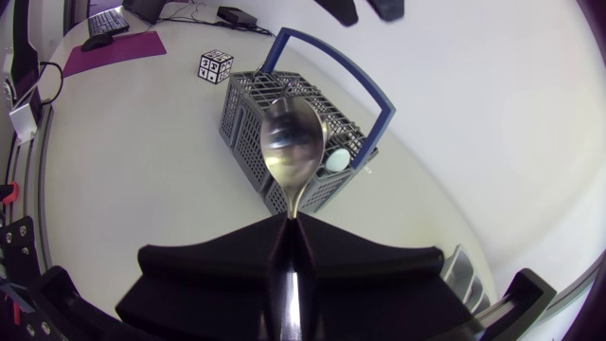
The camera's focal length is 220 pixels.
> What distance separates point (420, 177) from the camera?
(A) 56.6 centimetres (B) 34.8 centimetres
A
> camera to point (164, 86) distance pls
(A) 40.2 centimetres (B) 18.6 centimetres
A
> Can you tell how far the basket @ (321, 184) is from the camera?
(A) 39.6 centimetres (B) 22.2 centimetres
B
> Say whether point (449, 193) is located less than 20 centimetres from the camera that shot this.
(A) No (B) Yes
A
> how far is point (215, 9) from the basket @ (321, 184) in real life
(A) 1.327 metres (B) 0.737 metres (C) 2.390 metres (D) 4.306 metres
A
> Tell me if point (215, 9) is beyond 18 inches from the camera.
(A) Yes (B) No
A
